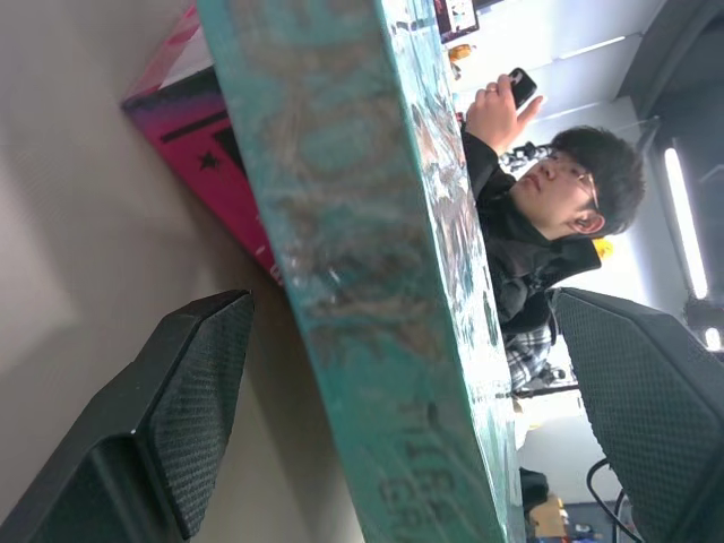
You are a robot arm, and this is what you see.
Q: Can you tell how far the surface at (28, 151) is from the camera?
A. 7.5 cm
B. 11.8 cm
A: A
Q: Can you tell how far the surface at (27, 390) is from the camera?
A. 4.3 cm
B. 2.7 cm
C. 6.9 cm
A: C
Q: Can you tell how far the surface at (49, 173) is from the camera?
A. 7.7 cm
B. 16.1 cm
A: A
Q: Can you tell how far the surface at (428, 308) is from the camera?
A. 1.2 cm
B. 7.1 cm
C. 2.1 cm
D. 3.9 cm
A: B
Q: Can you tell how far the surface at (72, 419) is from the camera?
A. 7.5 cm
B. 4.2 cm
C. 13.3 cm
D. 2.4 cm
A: A
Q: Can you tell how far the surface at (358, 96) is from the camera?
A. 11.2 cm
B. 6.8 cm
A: B
